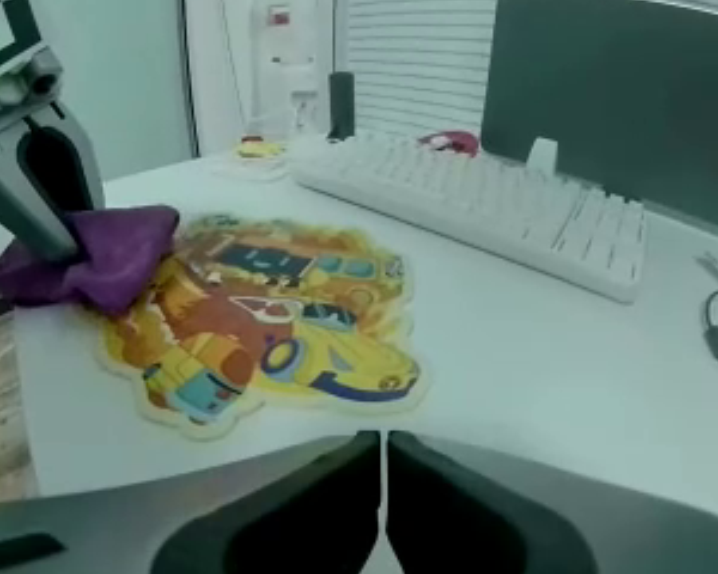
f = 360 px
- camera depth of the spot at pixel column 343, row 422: 0.158 m
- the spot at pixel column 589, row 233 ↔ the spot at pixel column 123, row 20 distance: 1.655 m
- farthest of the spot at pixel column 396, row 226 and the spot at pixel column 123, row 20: the spot at pixel column 123, row 20
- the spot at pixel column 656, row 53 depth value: 0.287 m
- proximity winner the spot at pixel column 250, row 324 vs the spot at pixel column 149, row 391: the spot at pixel column 149, row 391
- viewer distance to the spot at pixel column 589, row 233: 0.259 m
